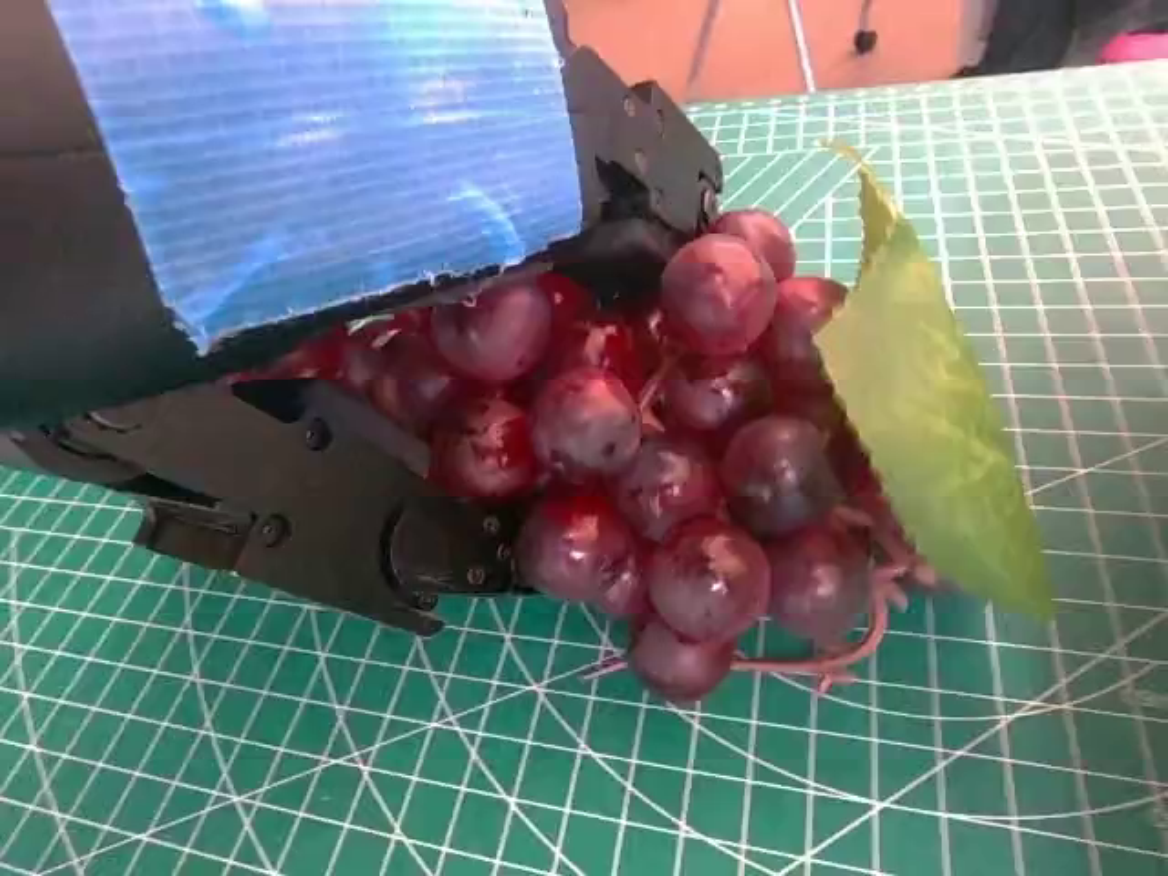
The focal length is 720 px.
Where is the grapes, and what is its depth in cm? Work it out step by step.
Position in the image: (674, 455)
Edge pixels: (622, 507), (710, 459)
Apparent size = sqrt((710 - 622)^2 + (507 - 459)^2) = 100 px
Actual size ≈ 1.5 cm
Distance from the camera = focal length * actual size / apparent size = 720 * 1.5 / 100 = 10.8 cm
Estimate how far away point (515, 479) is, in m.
0.111
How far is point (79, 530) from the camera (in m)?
0.191
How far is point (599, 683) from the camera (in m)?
0.133
